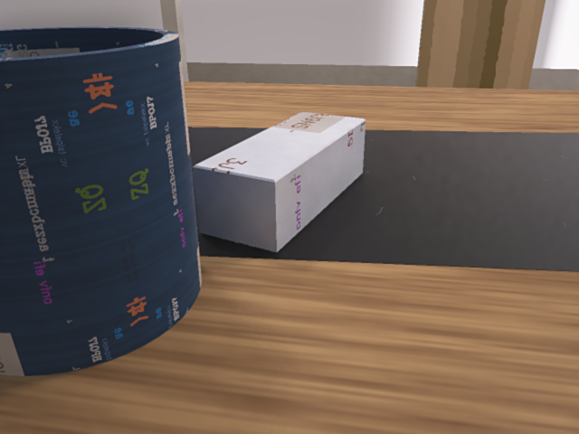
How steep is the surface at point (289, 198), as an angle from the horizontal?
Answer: about 90°
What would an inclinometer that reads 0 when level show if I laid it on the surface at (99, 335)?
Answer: about 89°
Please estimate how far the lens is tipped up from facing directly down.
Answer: about 64°
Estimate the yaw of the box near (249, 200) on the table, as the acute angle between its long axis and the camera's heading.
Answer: about 28°
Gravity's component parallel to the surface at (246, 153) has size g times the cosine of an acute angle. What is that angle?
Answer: about 90°
